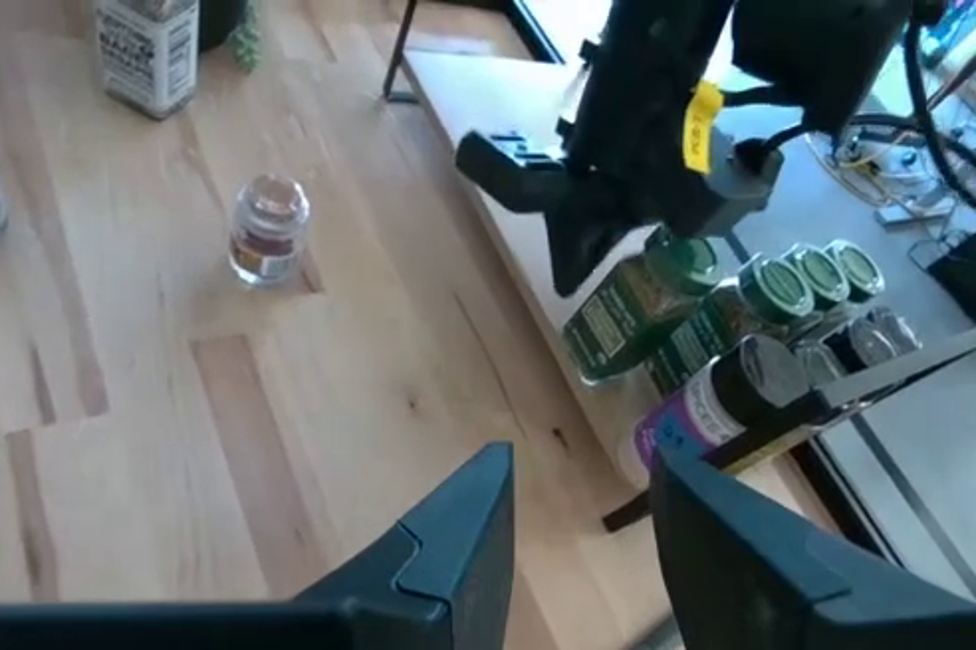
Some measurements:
Prompt: Suppose a robot drags the green lid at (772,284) a little to the left. Relative to the image, is that toward the centre or away from the centre?
Response: Toward the centre

Prompt: If a grasp were aimed at the exact centre of this view, on which side of the green lid would the gripper close, right or left?
Response: Left

Prompt: Annotating this image, I draw a line starting at the green-lidded spice jar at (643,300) and ending at the gripper. Does it head left or right?
Response: Left

